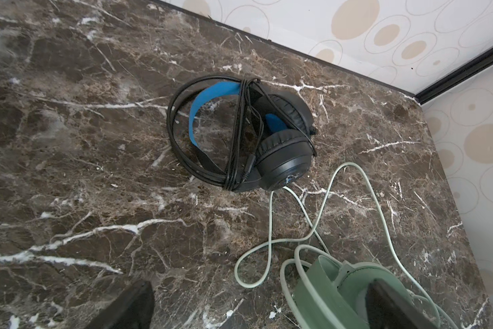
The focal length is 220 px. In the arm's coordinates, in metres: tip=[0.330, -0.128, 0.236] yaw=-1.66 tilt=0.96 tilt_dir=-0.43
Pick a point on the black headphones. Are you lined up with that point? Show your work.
Black headphones: pixel (277, 114)
Where the gripper would land, going straight down: (176, 280)
Gap right in the image ≈ 0.103 m
Gap up in the image ≈ 0.208 m
Image right, in the arm's axes = (cos(yaw), sin(yaw)) = (cos(-1.66), sin(-1.66)) = (-0.089, -0.996)
Image up, in the arm's axes = (-sin(yaw), cos(yaw)) = (0.996, -0.089)
Move = gap right × image right + gap up × image up = 0.103 × (-0.089, -0.996) + 0.208 × (0.996, -0.089) = (0.198, -0.121) m
Target = tip + move = (0.330, -0.128) + (0.198, -0.121) = (0.528, -0.249) m
Length of the move = √(0.198² + (-0.121)²) = 0.232 m
Lined up (within 0.02 m)? 0.232 ≥ 0.02, so no
